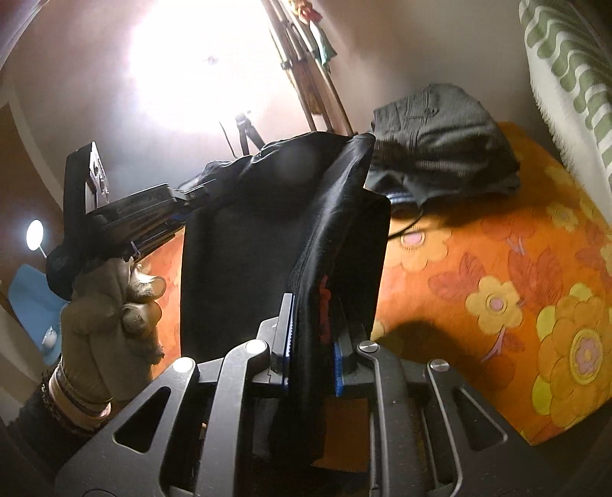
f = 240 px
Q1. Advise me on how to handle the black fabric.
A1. Grip it firmly by its edges and keep it spread out so it doesn't bunch up or slip.

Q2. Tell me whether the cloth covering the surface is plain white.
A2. No, it is orange with a floral pattern.

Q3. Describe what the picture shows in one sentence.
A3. A robotic gripper in the foreground and a hand-held gripper at the left are handling a piece of black fabric over a surface covered in orange floral cloth, with a folded grey garment lying behind it.

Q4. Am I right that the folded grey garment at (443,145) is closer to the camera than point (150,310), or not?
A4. no

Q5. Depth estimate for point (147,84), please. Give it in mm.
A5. 483 millimetres

